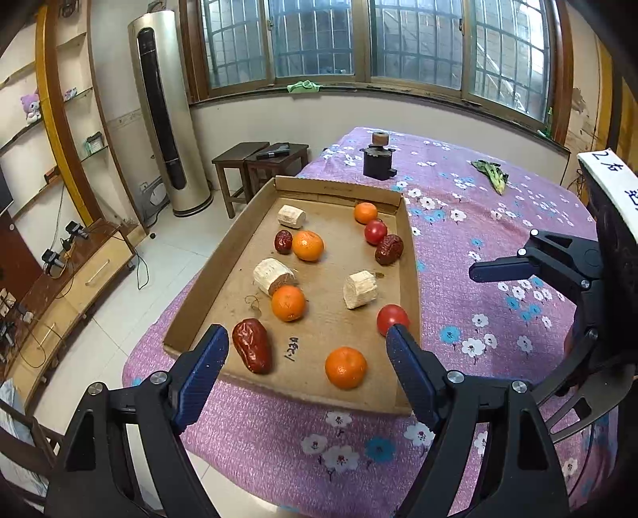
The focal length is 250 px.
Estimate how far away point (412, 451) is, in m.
0.13
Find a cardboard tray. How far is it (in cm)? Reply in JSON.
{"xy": [223, 275], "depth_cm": 26.2}
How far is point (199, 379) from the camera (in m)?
0.08
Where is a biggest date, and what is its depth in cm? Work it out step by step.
Pixel: (253, 350)
Edges: (237, 352), (270, 341)
Apparent span = √((270 - 237)² + (352 - 341)²) = 35 px
True span ≈ 2.8 cm
Depth = focal length × true span / apparent span = 250 × 2.8 / 35 = 20.0 cm
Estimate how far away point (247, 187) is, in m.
1.50
